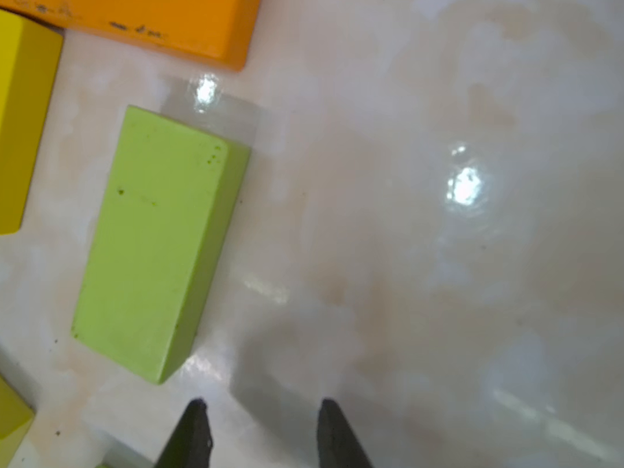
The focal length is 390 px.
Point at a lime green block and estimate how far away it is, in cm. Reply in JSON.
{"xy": [174, 179], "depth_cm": 9.3}
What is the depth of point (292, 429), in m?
0.10
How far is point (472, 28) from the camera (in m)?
0.09
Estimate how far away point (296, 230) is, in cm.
10.1
